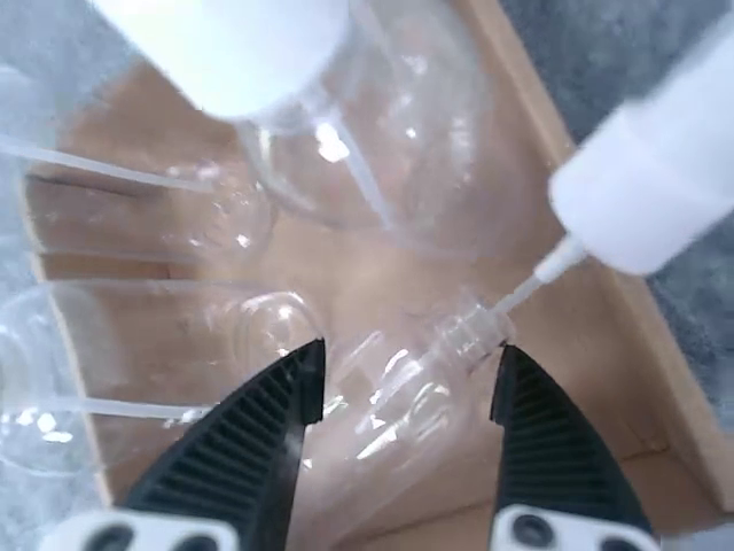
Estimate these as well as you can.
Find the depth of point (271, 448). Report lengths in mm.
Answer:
96 millimeters.
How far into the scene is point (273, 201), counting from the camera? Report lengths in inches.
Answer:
7.7 inches.
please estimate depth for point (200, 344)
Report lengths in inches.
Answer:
8.2 inches.
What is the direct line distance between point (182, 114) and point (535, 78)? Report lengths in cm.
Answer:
12.9 centimeters.
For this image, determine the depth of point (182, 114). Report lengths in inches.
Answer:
7.4 inches.
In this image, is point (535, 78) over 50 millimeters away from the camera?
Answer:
Yes.
